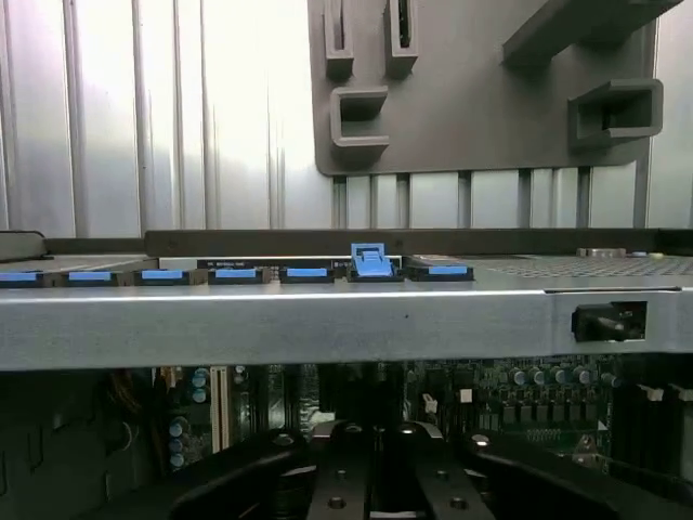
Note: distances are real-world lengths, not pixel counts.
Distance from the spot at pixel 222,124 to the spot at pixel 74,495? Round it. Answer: 20 cm.
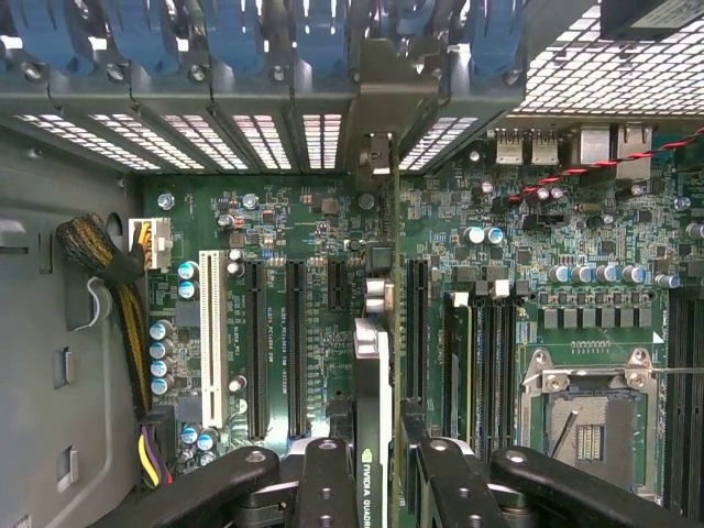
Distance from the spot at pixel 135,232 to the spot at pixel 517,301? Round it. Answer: 18 cm.
